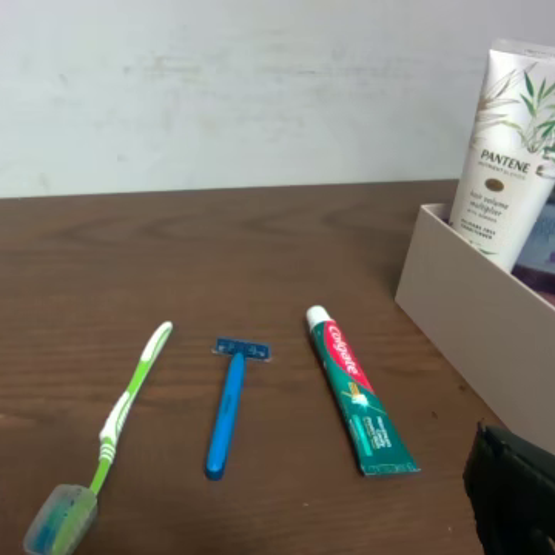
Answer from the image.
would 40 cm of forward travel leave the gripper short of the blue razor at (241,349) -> No
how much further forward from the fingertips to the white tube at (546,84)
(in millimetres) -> 243
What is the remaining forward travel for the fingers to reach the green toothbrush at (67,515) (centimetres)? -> 10
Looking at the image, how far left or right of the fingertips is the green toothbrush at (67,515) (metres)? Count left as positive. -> +0.08
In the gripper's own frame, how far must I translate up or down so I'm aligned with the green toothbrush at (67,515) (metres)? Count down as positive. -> +0.14
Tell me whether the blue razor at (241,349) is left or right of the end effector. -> right
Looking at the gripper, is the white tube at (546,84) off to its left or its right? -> right
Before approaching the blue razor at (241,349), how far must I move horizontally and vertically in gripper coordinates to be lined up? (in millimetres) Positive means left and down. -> -15, +135
